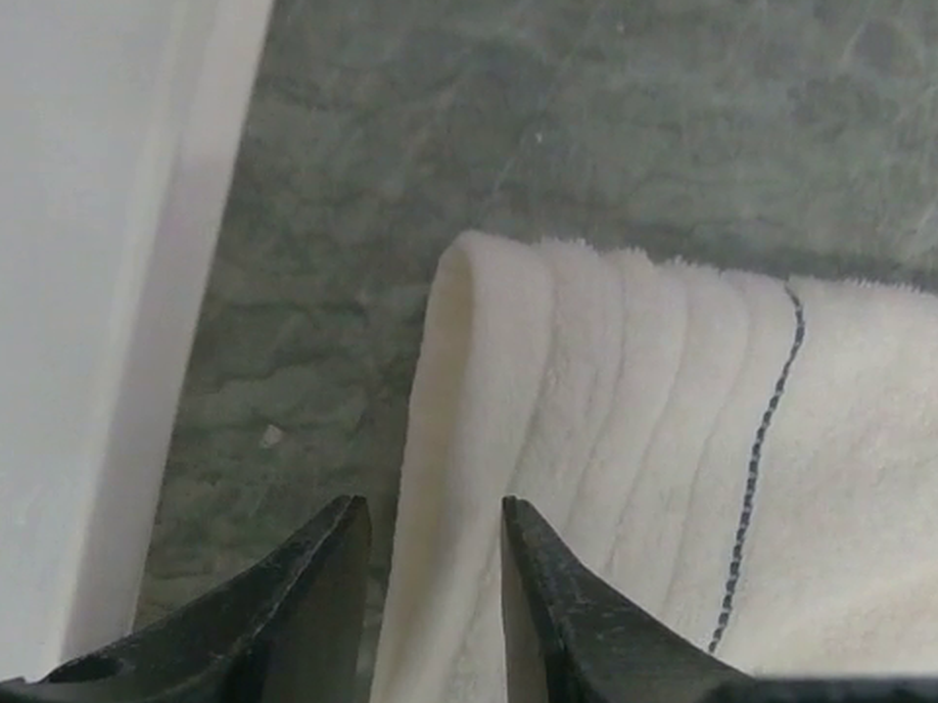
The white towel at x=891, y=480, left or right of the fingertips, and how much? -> 10.3 centimetres to the right
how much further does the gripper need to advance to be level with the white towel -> 2.9 centimetres
